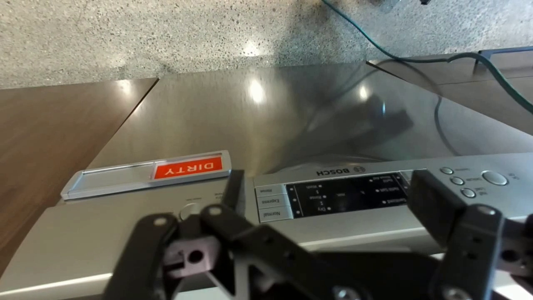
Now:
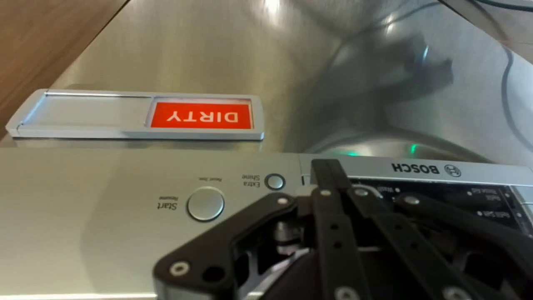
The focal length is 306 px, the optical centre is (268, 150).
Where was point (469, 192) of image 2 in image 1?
[370, 180]
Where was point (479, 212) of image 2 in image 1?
[376, 190]
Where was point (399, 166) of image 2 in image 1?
[321, 172]
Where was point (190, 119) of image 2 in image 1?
[180, 171]
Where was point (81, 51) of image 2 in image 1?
[103, 147]
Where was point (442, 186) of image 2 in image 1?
[351, 179]
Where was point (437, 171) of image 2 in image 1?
[348, 171]
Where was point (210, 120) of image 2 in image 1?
[194, 169]
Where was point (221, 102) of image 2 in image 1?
[201, 158]
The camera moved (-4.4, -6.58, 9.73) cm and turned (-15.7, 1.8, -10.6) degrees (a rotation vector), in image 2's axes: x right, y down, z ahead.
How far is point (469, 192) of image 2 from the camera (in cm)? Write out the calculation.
In image 1: (370, 180)
Lens distortion: small
Without the rotation = (370, 180) rotated by (15.7, -1.8, 10.6) degrees = (360, 114)
Disparity in x = 360 - 469 = -109 px
Pixels from centre = 360 - 268 = 92 px
Depth = (focal length * move right - pixels from centre * move ahead) / disparity = (306 * (-4.4) - 92 * 9.73) / (-109) = (-1346.4 - 895.16) / (-109) = -2241.56 / (-109) = 20.6 cm
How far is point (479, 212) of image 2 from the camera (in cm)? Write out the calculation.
In image 1: (376, 190)
Lens distortion: small
Without the rotation = (376, 190) rotated by (15.7, -1.8, 10.6) degrees = (363, 124)
Disparity in x = 363 - 479 = -116 px
Pixels from centre = 363 - 268 = 95 px
Depth = (focal length * move right - pixels from centre * move ahead) / disparity = (306 * (-4.4) - 95 * 9.73) / (-116) = (-1346.4 - 924.35) / (-116) = -2270.75 / (-116) = 19.6 cm
